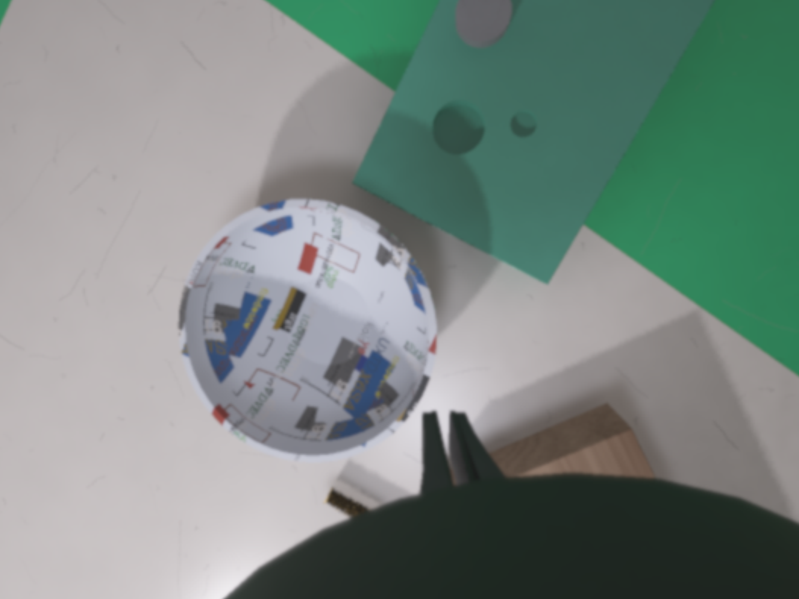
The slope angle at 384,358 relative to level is 36°.
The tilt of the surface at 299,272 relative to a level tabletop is 30°.
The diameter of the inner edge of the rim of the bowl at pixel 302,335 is 4 in.
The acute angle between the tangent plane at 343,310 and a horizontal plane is 0°.
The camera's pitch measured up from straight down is 8°.
